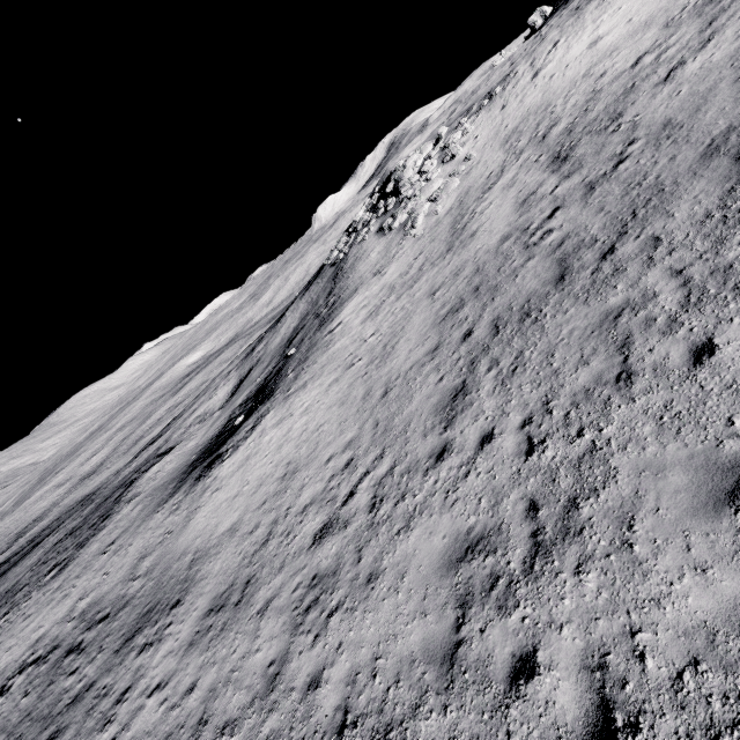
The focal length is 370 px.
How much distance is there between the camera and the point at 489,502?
7.23m

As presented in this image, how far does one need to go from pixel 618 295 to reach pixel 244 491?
13.5 metres

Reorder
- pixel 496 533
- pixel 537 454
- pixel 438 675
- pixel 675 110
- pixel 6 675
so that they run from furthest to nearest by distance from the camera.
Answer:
pixel 6 675
pixel 675 110
pixel 537 454
pixel 496 533
pixel 438 675

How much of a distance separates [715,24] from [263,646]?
23.6 meters

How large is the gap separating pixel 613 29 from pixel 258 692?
28974mm

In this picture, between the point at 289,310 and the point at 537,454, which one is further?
the point at 289,310

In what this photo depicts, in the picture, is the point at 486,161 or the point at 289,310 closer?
the point at 486,161

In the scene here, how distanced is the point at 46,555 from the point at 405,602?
124ft

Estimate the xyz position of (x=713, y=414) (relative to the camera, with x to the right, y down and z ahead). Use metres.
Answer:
(5.28, 0.68, 5.68)

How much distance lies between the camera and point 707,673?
4.04 metres

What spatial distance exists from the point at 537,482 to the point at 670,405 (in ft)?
8.29

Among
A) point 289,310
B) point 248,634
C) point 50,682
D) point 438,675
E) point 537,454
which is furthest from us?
point 289,310

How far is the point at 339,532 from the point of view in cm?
953

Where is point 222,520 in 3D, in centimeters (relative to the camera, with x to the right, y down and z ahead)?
(-548, 561, 1377)

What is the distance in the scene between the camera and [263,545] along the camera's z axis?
11.2 m

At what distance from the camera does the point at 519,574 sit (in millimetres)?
5973

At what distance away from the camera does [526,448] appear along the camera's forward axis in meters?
7.48

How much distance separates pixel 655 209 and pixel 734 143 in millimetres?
2165

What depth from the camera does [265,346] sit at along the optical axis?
34.3 meters

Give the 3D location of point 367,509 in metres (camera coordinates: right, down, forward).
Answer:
(-0.07, 3.54, 9.41)

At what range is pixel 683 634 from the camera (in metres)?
4.34

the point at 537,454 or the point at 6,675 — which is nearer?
the point at 537,454

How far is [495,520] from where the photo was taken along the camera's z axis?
22.6ft
